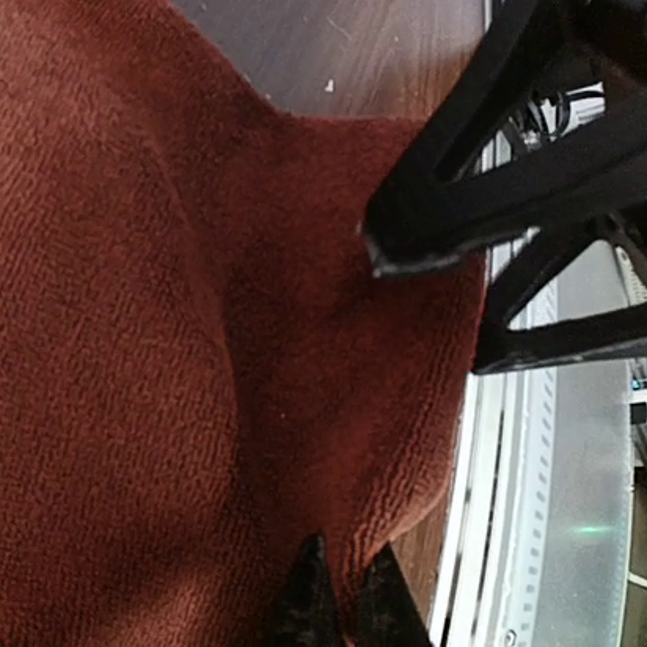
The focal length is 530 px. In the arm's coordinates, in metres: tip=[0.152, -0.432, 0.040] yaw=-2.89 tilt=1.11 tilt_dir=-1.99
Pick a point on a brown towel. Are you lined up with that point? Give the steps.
Brown towel: pixel (123, 371)
Spot straight below the gripper: (260, 546)
Gap right in the image ≈ -0.038 m
Gap up in the image ≈ 0.033 m
Image right, in the arm's axes = (cos(yaw), sin(yaw)) = (cos(-2.89), sin(-2.89)) = (-0.969, -0.249)
Image up, in the arm's axes = (-sin(yaw), cos(yaw)) = (0.249, -0.969)
Move = gap right × image right + gap up × image up = -0.038 × (-0.969, -0.249) + 0.033 × (0.249, -0.969) = (0.045, -0.023) m
Goal = tip + move = (0.152, -0.432) + (0.045, -0.023) = (0.197, -0.455) m
Length of the move = √(0.045² + (-0.023)²) = 0.051 m
Lined up (within 0.02 m)? 0.051 ≥ 0.02, so no
